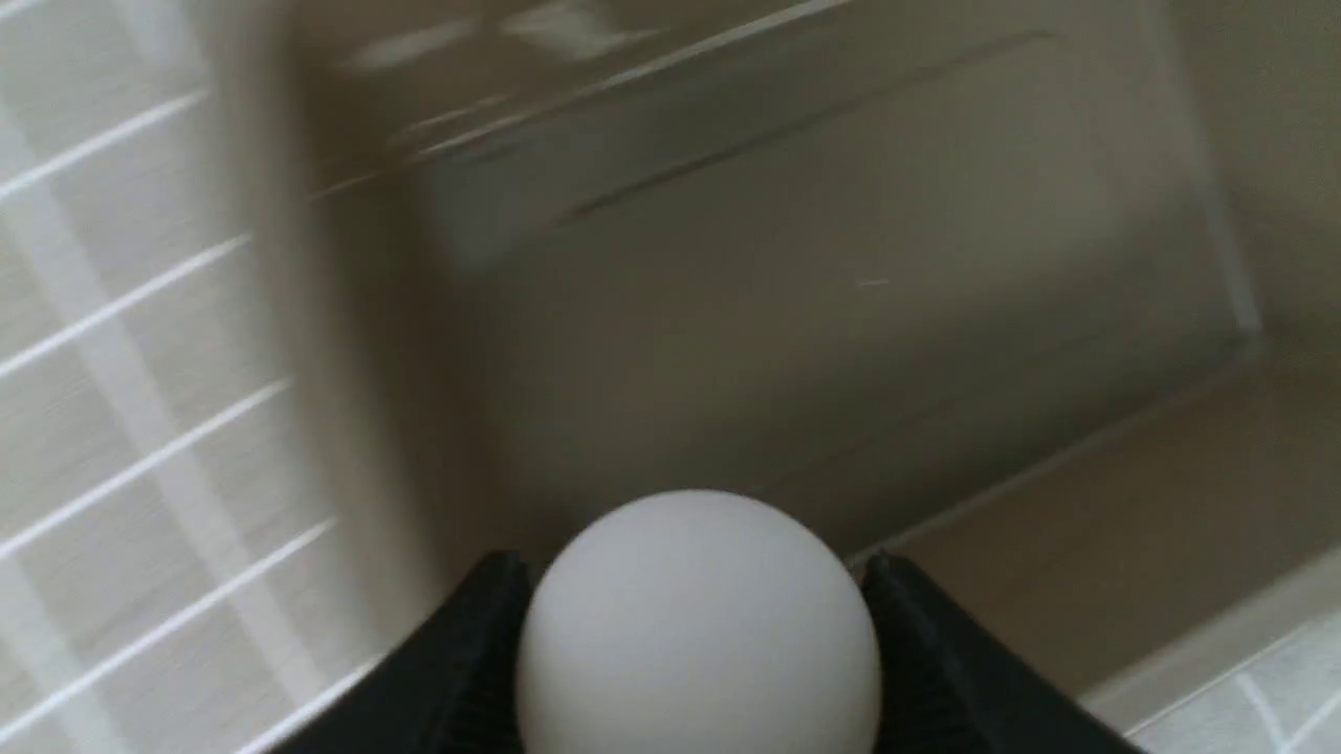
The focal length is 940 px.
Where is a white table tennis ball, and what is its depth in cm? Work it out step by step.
Pixel: (700, 652)
Opposite edges: (525, 622), (871, 622)
Span in the image = 871 − 525 = 346 px
Real span ≈ 3.6 cm
Depth = focal length × real span / span in the image = 940 × 3.6 / 346 = 9.8 cm
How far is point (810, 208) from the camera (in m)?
0.29
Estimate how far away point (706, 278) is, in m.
0.29
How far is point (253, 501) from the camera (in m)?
0.26
